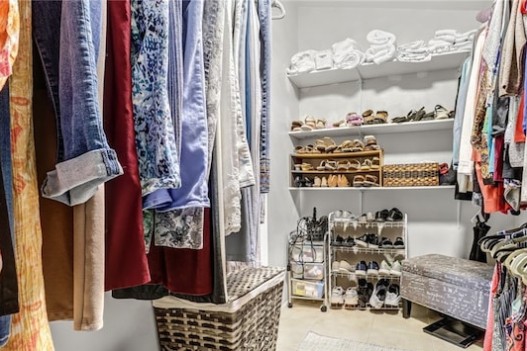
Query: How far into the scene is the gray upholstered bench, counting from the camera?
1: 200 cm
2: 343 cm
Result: 1: 200 cm
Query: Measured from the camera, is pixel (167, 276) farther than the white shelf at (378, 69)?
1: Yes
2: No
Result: 2: No
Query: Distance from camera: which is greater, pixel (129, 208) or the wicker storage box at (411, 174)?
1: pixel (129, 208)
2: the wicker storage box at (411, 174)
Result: 2: the wicker storage box at (411, 174)
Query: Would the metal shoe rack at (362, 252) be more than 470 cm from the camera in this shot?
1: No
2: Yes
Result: 1: No
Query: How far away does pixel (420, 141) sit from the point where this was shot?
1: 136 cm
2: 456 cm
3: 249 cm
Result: 3: 249 cm
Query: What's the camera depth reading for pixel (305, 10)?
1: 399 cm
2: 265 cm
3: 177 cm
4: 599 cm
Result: 2: 265 cm
